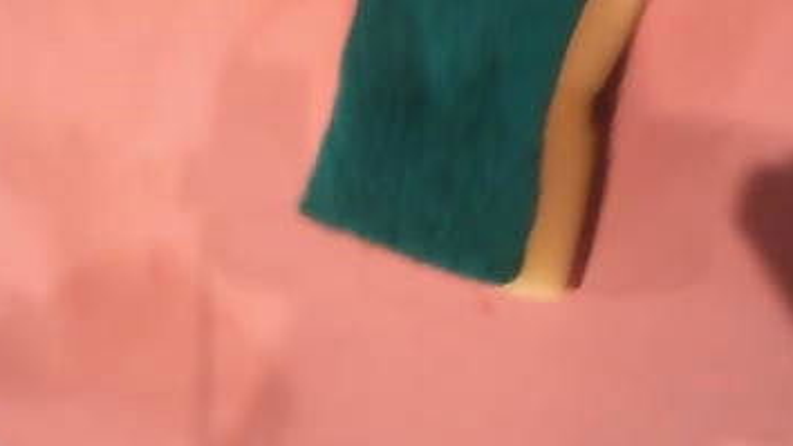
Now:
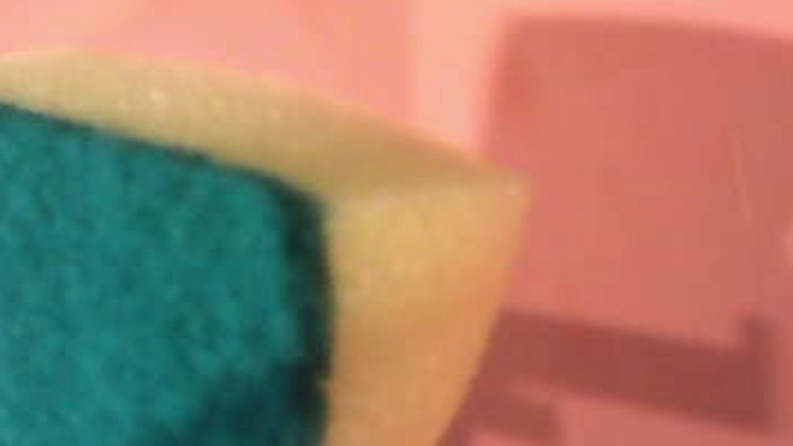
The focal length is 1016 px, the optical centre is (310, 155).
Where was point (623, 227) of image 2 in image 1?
out of view
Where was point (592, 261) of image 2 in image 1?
out of view
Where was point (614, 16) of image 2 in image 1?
out of view
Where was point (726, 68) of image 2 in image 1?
out of view
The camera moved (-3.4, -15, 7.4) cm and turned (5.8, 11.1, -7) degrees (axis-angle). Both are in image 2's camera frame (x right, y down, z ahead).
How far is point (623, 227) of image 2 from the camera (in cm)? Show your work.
Match in image 1: out of view, so can't triangulate
Depth ≈ 22.1 cm
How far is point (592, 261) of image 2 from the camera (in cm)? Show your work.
Match in image 1: out of view, so can't triangulate
Depth ≈ 22.2 cm
